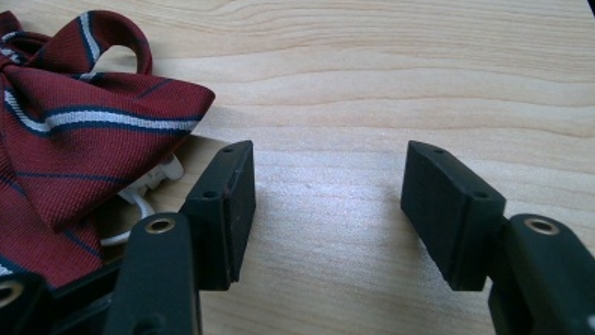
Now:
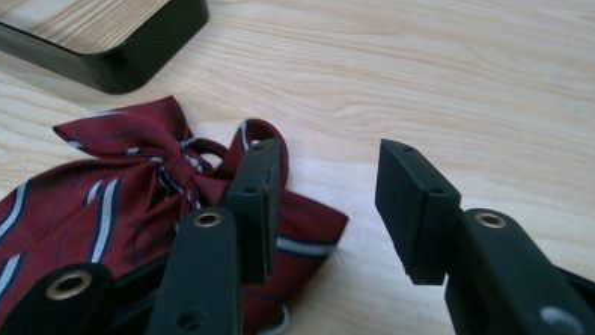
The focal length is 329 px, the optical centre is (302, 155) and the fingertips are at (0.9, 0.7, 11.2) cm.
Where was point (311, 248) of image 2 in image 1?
[162, 123]
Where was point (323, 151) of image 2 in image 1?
[199, 49]
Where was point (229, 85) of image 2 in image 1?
out of view
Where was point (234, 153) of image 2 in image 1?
[62, 39]
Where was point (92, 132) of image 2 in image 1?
out of view
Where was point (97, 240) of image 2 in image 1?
out of view
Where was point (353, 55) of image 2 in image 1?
out of view
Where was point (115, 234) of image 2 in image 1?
out of view
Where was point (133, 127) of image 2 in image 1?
out of view
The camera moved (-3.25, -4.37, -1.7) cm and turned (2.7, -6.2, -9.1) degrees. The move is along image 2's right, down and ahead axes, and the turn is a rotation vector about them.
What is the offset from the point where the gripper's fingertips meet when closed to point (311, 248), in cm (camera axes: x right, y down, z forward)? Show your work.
In image 1: (162, 123)
Lens distortion: small
With the camera's turn undone = (162, 123) rotated by (-2.7, 6.2, 9.1) degrees = (208, 121)
Parallax in y = 121 - 248 = -127 px
Pixels from centre = 121 - 155 = -34 px
Depth = (focal length · move down - pixels from centre · move ahead) / parallax = (329 · (-4.37) - (-34) · (-1.7)) / (-127) = (-1437.73 - 57.8) / (-127) = -1495.53 / (-127) = 11.8 cm
Right of the camera = (x - centre x) · depth / focal length = (311 - 302) · 11.8 / 329 = 0.3 cm
Down from the camera = (y - centre y) · depth / focal length = (248 - 155) · 11.8 / 329 = 3.3 cm
From the fingertips = (right, down, depth) - fingertips = (0.3, 3.3, 11.8) - (0.9, 0.7, 11.2) = (-0.6, 2.6, 0.6) cm
If I closed now, would that point be between the fingertips? no
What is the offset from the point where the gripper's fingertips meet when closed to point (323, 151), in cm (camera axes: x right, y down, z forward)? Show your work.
In image 1: (199, 49)
Lens distortion: small
With the camera's turn undone = (199, 49) rotated by (-2.7, 6.2, 9.1) degrees = (254, 57)
Parallax in y = 57 - 151 = -94 px
Pixels from centre = 57 - 155 = -98 px
Depth = (focal length · move down - pixels from centre · move ahead) / parallax = (329 · (-4.37) - (-98) · (-1.7)) / (-94) = (-1437.73 - 166.6) / (-94) = -1604.33 / (-94) = 17.1 cm
Right of the camera = (x - centre x) · depth / focal length = (323 - 302) · 17.1 / 329 = 1.1 cm
Down from the camera = (y - centre y) · depth / focal length = (151 - 155) · 17.1 / 329 = -0.2 cm
From the fingertips = (right, down, depth) - fingertips = (1.1, -0.2, 17.1) - (0.9, 0.7, 11.2) = (0.2, -0.9, 5.9) cm
If I closed now, would that point be between the fingertips? no
